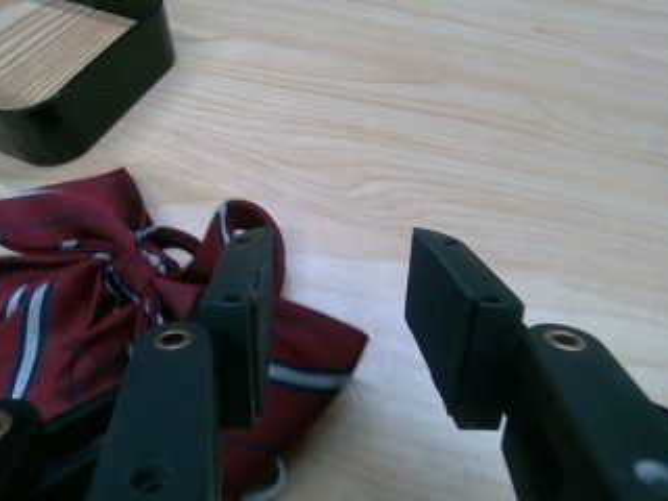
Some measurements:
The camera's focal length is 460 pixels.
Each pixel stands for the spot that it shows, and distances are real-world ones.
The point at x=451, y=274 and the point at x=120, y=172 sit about 0.143 m from each other.
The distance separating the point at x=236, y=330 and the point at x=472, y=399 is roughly 0.043 m.
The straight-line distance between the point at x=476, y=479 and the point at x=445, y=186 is 0.107 m.
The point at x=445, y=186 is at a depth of 0.187 m.
